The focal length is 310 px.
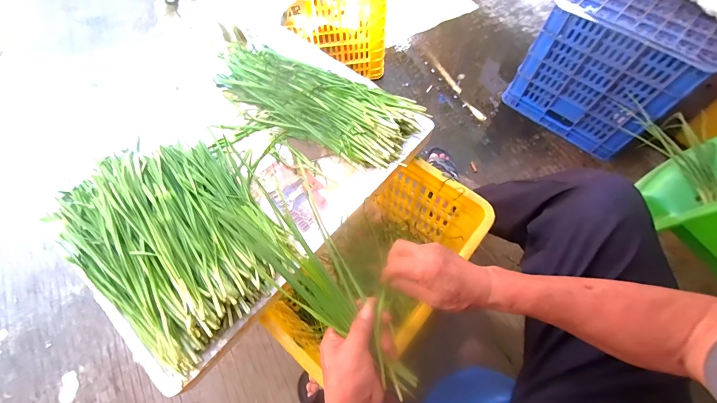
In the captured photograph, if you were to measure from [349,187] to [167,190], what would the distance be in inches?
11.46

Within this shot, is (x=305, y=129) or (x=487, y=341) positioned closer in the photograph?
(x=305, y=129)

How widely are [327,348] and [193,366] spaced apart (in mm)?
195

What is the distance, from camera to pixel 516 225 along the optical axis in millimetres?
604

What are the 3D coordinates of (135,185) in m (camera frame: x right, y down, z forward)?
(-0.345, -0.025, 0.479)

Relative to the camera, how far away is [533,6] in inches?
53.11

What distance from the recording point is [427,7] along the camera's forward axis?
1830 millimetres

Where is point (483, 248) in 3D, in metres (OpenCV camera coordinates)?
(0.359, 0.134, 0.891)

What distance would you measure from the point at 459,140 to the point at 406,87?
11.83 inches

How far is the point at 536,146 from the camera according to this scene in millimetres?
1013

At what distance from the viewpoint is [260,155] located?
590 mm

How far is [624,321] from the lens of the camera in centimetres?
33.3

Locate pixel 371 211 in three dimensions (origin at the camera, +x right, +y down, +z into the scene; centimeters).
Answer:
(3.7, 2.7, 88.5)

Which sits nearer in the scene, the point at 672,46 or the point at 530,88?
the point at 672,46

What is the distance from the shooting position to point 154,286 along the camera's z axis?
16.05 inches

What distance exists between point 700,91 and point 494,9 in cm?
78.1

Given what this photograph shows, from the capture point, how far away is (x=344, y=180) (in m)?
0.564

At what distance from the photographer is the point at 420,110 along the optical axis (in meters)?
0.586

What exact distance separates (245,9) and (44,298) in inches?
46.05

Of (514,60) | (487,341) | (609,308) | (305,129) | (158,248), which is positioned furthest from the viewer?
(514,60)

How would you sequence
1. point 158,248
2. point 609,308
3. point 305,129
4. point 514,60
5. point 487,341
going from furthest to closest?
point 514,60
point 487,341
point 305,129
point 158,248
point 609,308

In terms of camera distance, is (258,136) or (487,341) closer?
(258,136)

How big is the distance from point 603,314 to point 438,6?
6.320 feet
